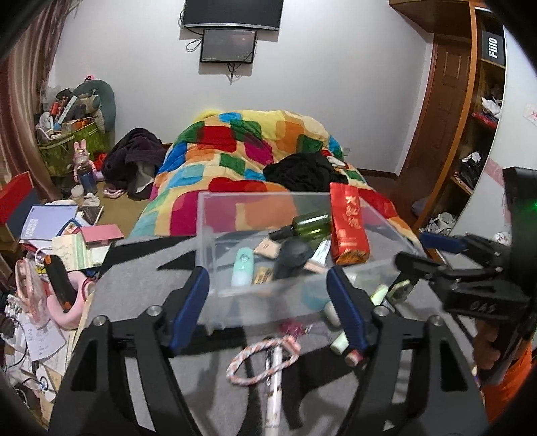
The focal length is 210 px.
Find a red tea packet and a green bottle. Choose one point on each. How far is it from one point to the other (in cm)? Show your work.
Red tea packet: at (349, 249), depth ≈ 27.4 cm
Green bottle: at (310, 226), depth ≈ 29.8 cm
Gap in the image plane ≈ 6.2 cm
Depth gap = 29.8 - 27.4 = 2.4 cm
Straight-line distance = √(gap in the image plane² + depth gap²) = √(6.2² + 2.4²) = 6.6 cm
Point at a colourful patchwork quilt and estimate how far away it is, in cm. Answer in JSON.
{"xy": [222, 153], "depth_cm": 71.9}
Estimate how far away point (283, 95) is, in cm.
151.3
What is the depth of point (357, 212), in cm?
31.3
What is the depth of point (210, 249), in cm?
27.9
